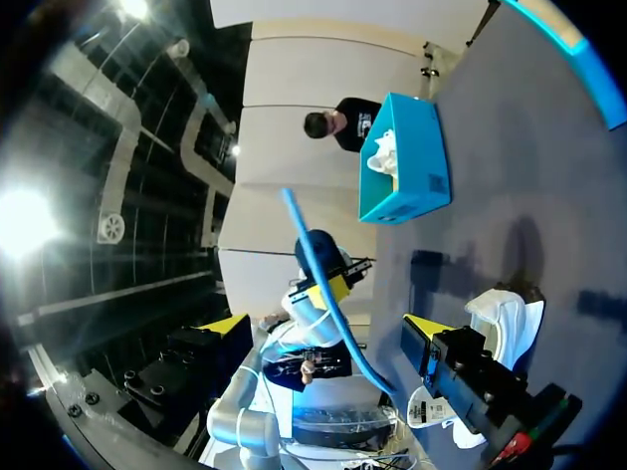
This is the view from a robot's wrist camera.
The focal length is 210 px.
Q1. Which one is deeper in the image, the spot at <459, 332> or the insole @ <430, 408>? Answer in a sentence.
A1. The insole @ <430, 408> is more distant.

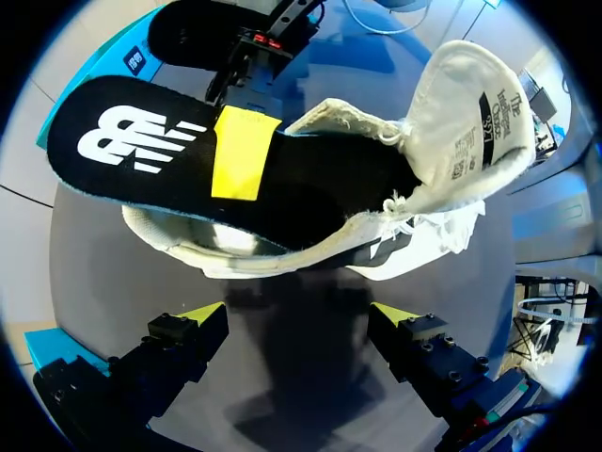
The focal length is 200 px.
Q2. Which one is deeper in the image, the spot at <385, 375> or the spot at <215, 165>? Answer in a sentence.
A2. The spot at <385, 375> is more distant.

